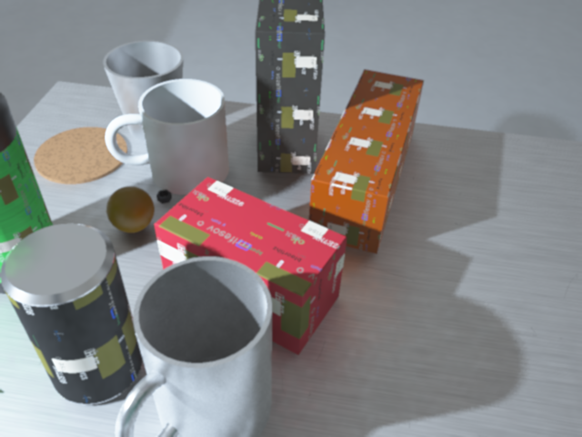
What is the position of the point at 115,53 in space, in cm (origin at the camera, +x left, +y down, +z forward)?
(18.9, -17.7, 60.3)

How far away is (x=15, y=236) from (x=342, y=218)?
266 millimetres

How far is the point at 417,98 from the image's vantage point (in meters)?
0.577

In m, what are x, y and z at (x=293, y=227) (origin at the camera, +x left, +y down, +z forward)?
(-0.002, 0.007, 0.432)

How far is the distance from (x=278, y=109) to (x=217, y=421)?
0.304 meters

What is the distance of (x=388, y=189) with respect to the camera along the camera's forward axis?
472 mm

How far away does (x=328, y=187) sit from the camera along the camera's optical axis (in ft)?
1.571

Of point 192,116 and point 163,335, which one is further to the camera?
point 192,116

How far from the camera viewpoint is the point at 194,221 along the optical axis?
433 millimetres

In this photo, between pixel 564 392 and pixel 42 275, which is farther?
pixel 564 392

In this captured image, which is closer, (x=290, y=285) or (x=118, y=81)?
(x=290, y=285)

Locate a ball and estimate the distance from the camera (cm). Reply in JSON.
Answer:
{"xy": [130, 208], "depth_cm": 49.7}

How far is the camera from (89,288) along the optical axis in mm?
327

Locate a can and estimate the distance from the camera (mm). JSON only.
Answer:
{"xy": [75, 310], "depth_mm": 328}

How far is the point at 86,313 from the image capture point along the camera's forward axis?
33.5 centimetres

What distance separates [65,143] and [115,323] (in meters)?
0.324

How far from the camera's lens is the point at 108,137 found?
0.540 m

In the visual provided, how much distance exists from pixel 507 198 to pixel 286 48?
0.890ft

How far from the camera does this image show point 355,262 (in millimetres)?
506
